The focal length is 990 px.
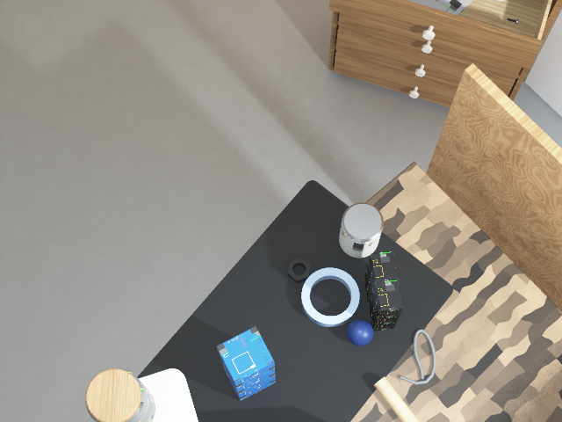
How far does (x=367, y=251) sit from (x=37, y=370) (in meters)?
1.173

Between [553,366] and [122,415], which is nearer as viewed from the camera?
[122,415]

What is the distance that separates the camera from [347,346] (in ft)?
5.891

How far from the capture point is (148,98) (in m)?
2.856

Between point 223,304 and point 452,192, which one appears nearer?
point 223,304

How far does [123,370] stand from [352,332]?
498 millimetres

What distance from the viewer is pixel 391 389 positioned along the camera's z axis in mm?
1746

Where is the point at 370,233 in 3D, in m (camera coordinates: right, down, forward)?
(0.157, 0.039, 1.749)

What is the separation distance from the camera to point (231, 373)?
1573 millimetres

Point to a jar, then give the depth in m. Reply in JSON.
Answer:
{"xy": [118, 397], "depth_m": 1.393}

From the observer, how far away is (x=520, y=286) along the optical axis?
72.07 inches

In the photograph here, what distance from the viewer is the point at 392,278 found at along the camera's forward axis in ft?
5.481

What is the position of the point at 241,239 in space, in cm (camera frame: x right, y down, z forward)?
(-10.7, 7.8, 271.7)

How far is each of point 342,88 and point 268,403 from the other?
1.315m

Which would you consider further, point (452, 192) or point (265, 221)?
point (265, 221)

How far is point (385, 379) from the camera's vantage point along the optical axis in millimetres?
1756

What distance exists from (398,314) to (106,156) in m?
1.344

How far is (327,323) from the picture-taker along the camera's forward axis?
5.855 ft
